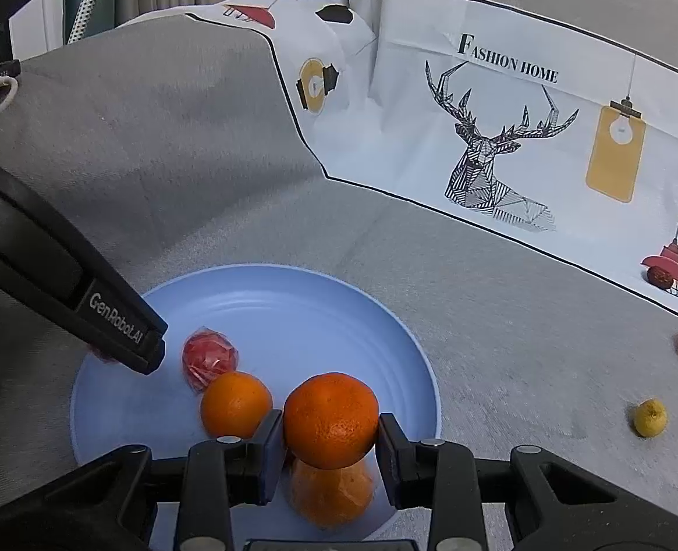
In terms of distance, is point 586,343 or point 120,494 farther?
point 586,343

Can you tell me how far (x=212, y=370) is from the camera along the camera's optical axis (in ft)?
0.74

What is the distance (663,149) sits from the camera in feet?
1.31

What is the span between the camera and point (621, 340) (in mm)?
311

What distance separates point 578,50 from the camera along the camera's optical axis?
0.42 meters

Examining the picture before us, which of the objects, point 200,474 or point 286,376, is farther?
point 286,376

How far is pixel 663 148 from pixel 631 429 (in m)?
0.36

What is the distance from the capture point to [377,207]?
0.42 meters

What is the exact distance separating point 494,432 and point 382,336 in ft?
0.30

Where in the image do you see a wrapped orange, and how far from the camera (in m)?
(333, 493), 0.172 m

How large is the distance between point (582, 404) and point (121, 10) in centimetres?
93.2

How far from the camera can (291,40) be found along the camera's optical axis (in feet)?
1.33

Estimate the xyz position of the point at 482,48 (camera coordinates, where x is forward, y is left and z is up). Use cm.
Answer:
(46.6, -17.6, 28.6)

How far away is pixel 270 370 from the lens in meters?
0.25

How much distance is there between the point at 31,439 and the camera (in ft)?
0.61

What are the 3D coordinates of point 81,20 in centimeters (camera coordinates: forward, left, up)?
(50.7, 39.6, 41.4)

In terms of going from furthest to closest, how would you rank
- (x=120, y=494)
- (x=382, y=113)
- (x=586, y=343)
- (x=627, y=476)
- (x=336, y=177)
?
(x=382, y=113), (x=336, y=177), (x=586, y=343), (x=627, y=476), (x=120, y=494)

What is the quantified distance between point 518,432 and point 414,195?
11.00 inches
